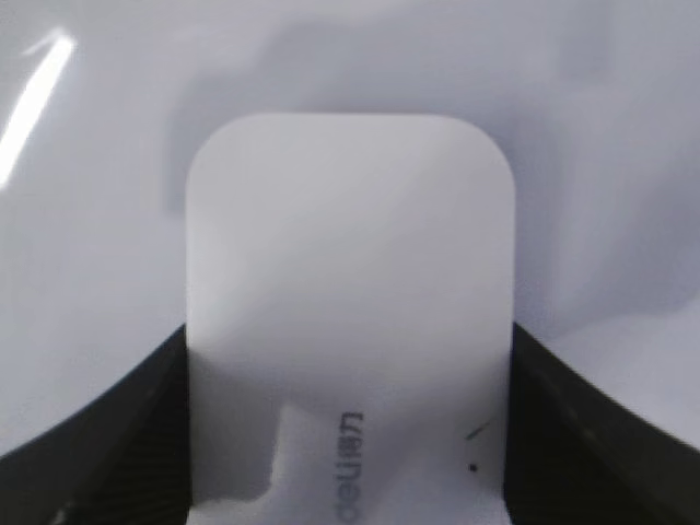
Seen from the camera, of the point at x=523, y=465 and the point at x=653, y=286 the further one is the point at x=653, y=286.
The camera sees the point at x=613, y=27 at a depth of 12.0 cm.
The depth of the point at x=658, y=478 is 6.5 cm.
